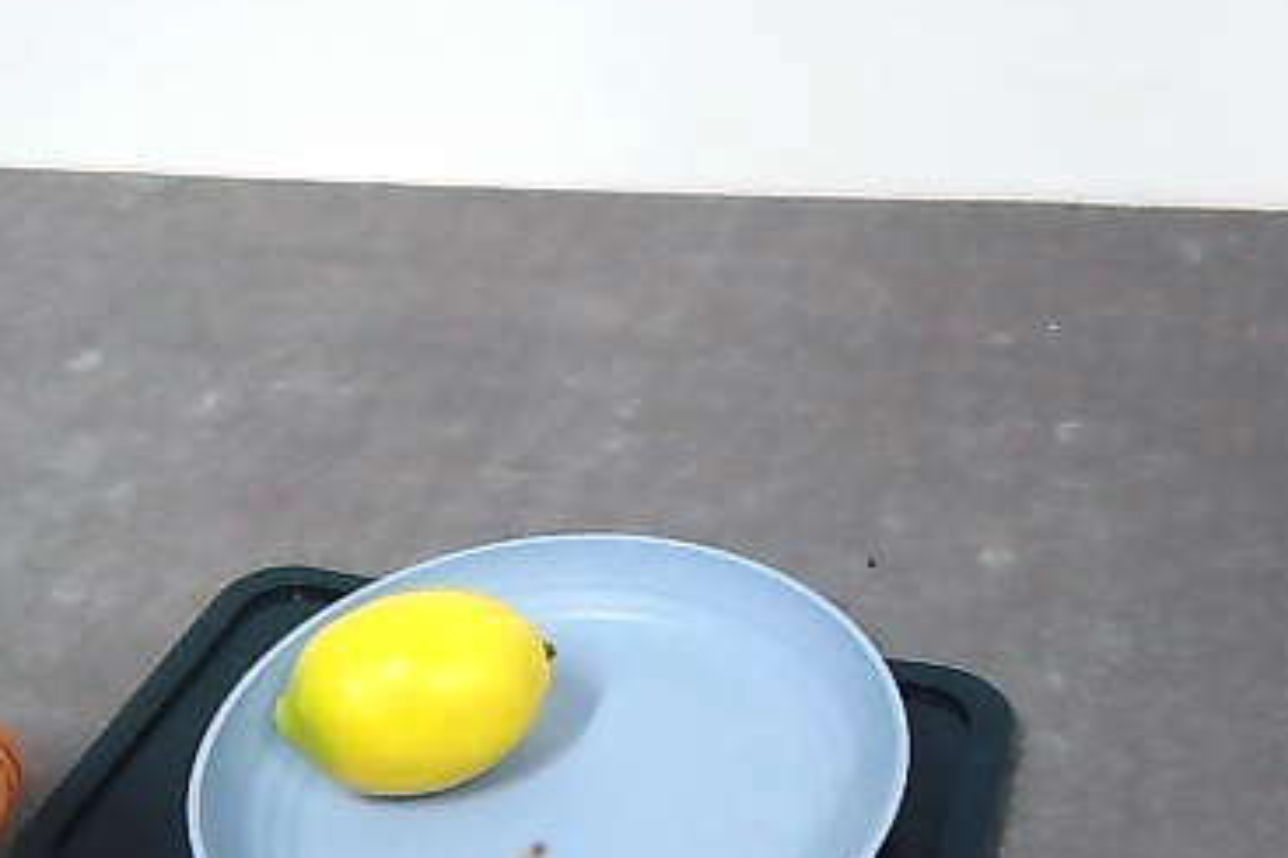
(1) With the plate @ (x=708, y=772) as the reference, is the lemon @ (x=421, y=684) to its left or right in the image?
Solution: left
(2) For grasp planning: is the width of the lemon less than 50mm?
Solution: no
